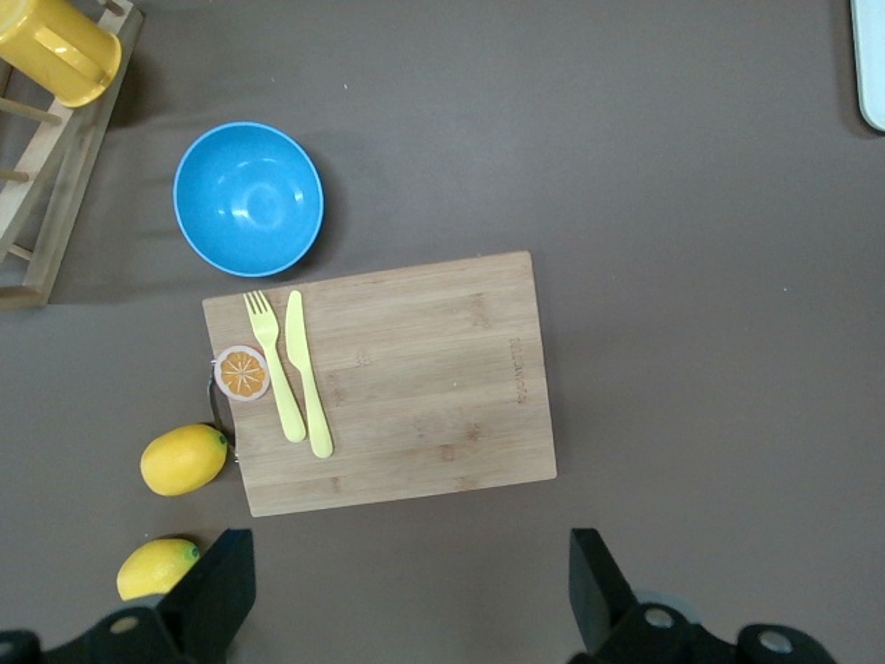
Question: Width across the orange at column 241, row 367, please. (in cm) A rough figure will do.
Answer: 6

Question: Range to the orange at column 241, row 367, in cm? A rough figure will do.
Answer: 54

